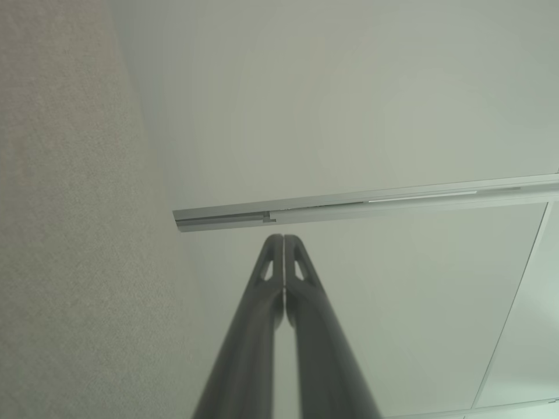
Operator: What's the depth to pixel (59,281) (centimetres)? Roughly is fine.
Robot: The depth is 19 centimetres.
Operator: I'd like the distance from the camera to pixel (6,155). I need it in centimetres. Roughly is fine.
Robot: The camera is 16 centimetres from pixel (6,155).
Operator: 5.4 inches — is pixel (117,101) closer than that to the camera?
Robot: no
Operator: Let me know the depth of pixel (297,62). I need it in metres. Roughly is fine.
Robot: Its depth is about 0.58 metres.
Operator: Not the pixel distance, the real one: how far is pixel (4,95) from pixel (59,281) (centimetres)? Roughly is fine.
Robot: It comes to 12 centimetres.
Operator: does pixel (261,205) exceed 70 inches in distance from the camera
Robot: no
